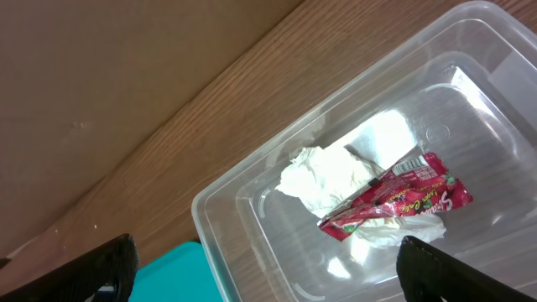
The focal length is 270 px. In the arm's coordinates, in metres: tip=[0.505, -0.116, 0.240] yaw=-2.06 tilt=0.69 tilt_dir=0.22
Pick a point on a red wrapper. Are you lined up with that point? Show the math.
Red wrapper: at (416, 190)
Where the gripper would land if it went straight down: (359, 199)
Offset right in the picture ~ 0.049 m
Offset up in the picture ~ 0.009 m
Picture right, in the arm's axes = (cos(yaw), sin(yaw)) = (cos(-2.06), sin(-2.06)) = (-0.470, -0.883)
Picture up, in the arm's axes = (-sin(yaw), cos(yaw)) = (0.883, -0.470)
Move = offset right * picture right + offset up * picture up = 0.049 * (-0.470, -0.883) + 0.009 * (0.883, -0.470) = (-0.015, -0.047) m
New position = tip + move = (0.505, -0.116) + (-0.015, -0.047) = (0.490, -0.163) m
Length of the move = sqrt((-0.015)**2 + (-0.047)**2) = 0.049 m
Lined up (within 0.02 m)? 0.049 >= 0.02, so no
